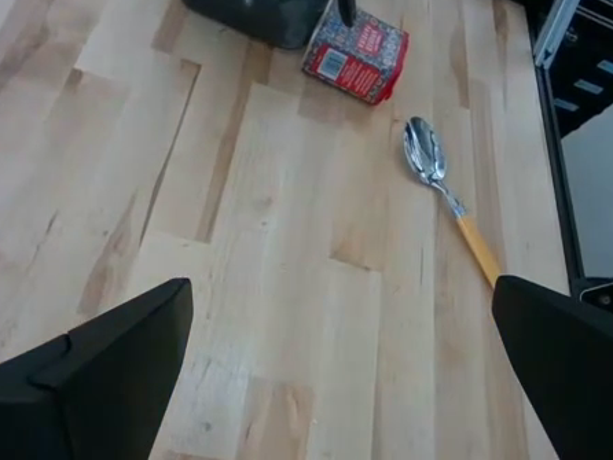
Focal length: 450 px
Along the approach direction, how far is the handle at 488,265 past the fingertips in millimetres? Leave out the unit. 240
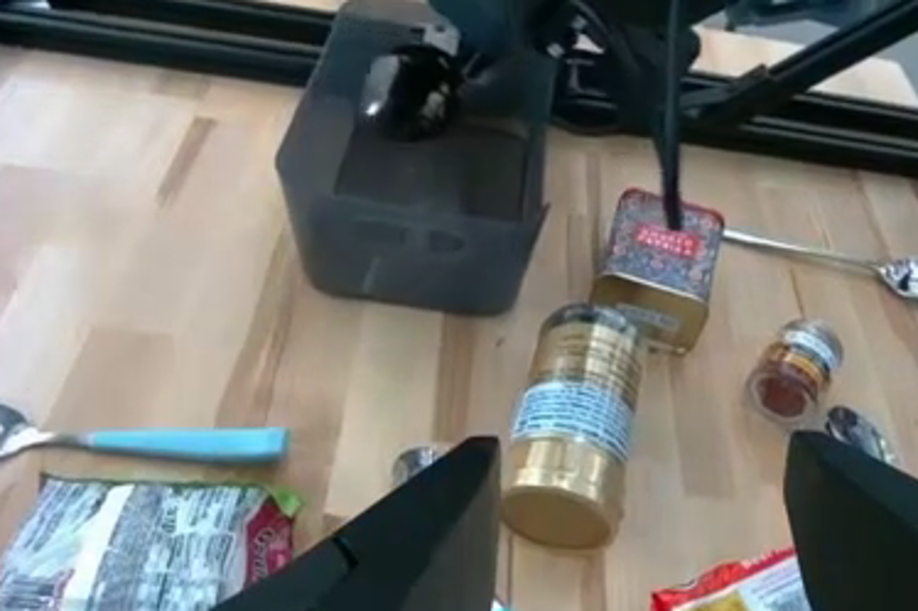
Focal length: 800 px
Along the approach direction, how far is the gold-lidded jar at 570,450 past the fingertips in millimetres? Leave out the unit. 209
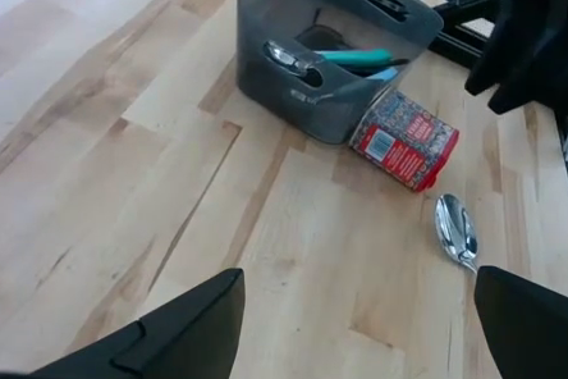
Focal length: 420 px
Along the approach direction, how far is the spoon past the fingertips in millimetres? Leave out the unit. 242
